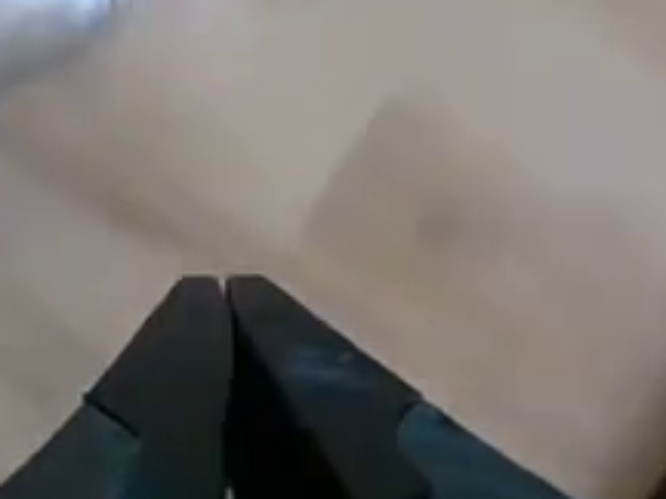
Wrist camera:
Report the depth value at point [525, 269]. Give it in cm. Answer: Around 26.4 cm.
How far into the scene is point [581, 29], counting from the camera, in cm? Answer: The camera is 26.3 cm from point [581, 29].
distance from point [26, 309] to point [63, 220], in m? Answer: 0.024 m or so.
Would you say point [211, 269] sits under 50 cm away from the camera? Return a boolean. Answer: True
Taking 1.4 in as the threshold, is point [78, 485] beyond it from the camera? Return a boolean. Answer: True
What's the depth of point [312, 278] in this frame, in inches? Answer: Looks like 10.0 in.
